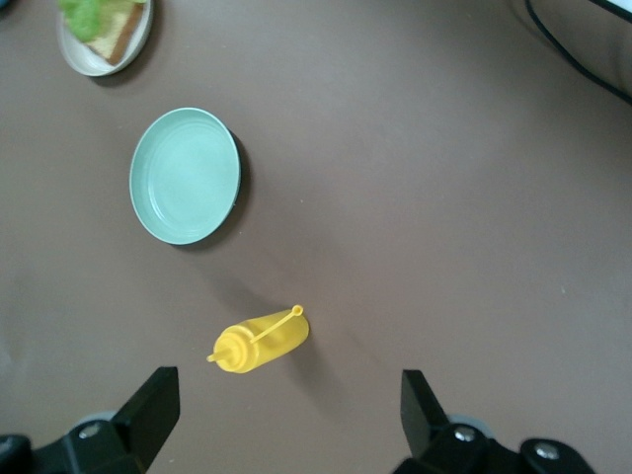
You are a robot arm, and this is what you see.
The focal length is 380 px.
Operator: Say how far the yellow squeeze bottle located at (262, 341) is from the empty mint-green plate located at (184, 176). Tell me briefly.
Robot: Best guess: 12.4 inches.
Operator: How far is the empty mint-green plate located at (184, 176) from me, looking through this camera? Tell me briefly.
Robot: It's roughly 22.6 inches from the lens.
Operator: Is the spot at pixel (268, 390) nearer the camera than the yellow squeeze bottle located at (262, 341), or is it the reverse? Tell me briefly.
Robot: the yellow squeeze bottle located at (262, 341)
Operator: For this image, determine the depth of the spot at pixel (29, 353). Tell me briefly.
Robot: Around 27.7 inches.
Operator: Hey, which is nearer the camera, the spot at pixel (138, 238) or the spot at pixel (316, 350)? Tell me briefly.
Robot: It looks like the spot at pixel (316, 350) is nearer.
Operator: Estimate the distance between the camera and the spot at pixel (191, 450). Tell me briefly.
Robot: It's roughly 22.3 inches from the lens.
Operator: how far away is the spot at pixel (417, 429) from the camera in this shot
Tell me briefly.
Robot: Roughly 4.9 inches from the viewpoint.
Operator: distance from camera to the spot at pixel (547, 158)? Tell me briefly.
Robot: Roughly 15.9 inches from the viewpoint.
